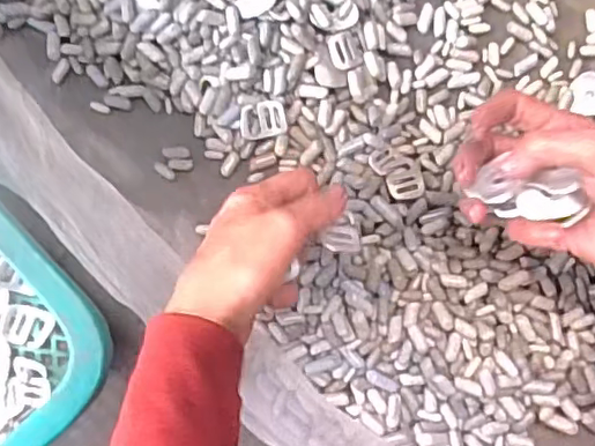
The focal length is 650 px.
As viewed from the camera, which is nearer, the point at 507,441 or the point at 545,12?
the point at 507,441

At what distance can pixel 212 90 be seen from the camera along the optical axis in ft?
1.519

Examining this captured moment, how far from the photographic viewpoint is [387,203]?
0.447 meters

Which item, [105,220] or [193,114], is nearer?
[105,220]

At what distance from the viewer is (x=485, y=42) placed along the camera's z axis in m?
0.484

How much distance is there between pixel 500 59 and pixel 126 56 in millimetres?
273

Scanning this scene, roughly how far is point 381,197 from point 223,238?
0.151 m

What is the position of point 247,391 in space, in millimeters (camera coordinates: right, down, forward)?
(-34, 115, 448)

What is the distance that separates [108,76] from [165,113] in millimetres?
50

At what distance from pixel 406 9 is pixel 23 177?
29.0cm

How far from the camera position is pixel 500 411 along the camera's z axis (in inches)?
16.96

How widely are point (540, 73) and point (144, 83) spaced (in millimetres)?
292

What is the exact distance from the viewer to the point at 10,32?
19.29 inches

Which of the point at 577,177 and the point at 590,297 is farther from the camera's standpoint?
the point at 590,297

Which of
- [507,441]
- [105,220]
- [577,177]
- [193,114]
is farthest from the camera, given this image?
[193,114]

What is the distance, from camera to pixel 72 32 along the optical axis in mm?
481

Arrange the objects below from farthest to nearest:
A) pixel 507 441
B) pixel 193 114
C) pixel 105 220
pixel 193 114
pixel 507 441
pixel 105 220

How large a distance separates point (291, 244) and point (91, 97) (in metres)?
0.236

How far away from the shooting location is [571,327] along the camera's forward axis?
1.400 ft

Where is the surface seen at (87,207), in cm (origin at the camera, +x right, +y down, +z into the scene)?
(-12.1, -0.9, 38.1)

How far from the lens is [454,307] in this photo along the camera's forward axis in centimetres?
42.6

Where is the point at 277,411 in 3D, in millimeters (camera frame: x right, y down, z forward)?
(-13, 128, 445)

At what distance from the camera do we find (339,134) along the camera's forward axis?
18.15 inches
